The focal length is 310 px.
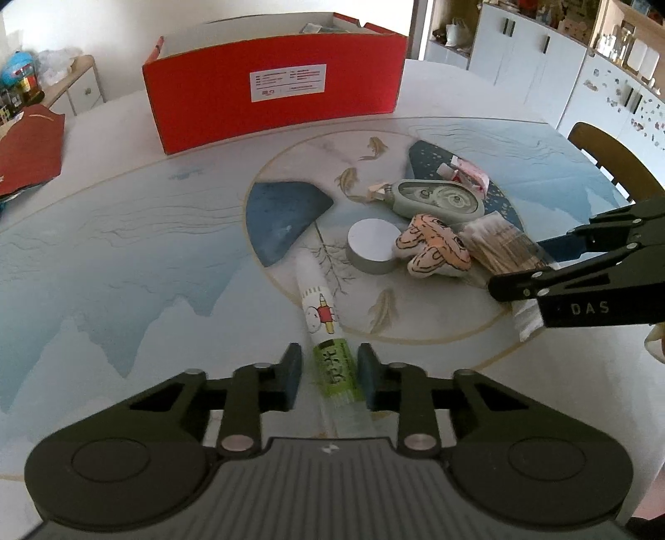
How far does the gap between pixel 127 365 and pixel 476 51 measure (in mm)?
2826

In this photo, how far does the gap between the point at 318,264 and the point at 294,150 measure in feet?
0.492

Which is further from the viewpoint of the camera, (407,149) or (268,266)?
(407,149)

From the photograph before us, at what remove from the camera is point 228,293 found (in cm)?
19.2

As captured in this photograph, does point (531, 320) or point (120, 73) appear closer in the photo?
point (531, 320)

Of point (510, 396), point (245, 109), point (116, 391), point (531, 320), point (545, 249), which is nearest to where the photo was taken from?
point (510, 396)

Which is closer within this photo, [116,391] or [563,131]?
[116,391]

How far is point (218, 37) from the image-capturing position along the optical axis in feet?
1.107

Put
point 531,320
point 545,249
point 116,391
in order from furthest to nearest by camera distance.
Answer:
1. point 545,249
2. point 531,320
3. point 116,391

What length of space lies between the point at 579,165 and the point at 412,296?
1.348ft

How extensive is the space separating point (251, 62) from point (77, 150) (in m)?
0.295

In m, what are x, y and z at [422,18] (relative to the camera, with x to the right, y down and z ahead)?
(0.885, -2.438, 2.077)

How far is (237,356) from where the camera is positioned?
16.8 cm

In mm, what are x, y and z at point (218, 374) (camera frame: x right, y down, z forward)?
(-62, 55, 161)

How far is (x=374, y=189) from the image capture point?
0.238 meters

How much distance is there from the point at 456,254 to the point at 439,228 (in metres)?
0.021

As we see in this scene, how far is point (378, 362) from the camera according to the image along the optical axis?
0.114m

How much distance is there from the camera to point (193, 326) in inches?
6.96

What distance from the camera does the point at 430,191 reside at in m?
0.240

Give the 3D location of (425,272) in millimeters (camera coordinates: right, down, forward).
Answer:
(58, -3, 182)

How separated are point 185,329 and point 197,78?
225mm

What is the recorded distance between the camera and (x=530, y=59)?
4.614ft

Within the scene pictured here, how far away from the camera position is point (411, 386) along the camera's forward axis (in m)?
0.086
